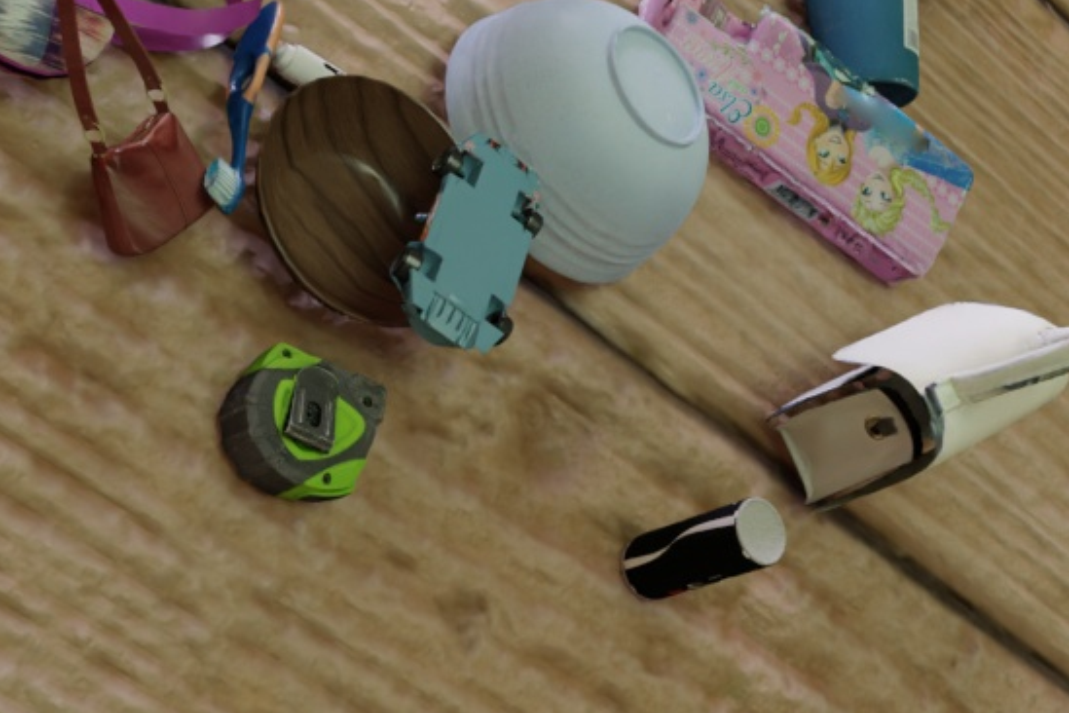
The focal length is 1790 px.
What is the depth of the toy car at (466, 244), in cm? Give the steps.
Opposite edges: (494, 140), (437, 345)
Actual size ≈ 9.5 cm
Apparent size = √((494 - 437)² + (345 - 140)²) = 213 px
Distance from the camera = focal length · actual size / apparent size = 1790 · 9.5 / 213 = 79.8 cm
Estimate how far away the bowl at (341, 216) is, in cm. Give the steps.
Opposite edges: (376, 79), (319, 302)
Actual size ≈ 10.4 cm
Apparent size = √((376 - 319)² + (302 - 79)²) = 230 px
Distance from the camera = focal length · actual size / apparent size = 1790 · 10.4 / 230 = 80.9 cm
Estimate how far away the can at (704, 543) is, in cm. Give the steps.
Opposite edges: (623, 574), (786, 524)
Actual size ≈ 7.9 cm
Apparent size = √((786 - 623)² + (574 - 524)²) = 170 px
Distance from the camera = focal length · actual size / apparent size = 1790 · 7.9 / 170 = 83.2 cm
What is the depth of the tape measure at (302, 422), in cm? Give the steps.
Opposite edges: (221, 403), (366, 462)
Actual size ≈ 6.5 cm
Apparent size = √((366 - 221)² + (462 - 403)²) = 157 px
Distance from the camera = focal length · actual size / apparent size = 1790 · 6.5 / 157 = 74.1 cm
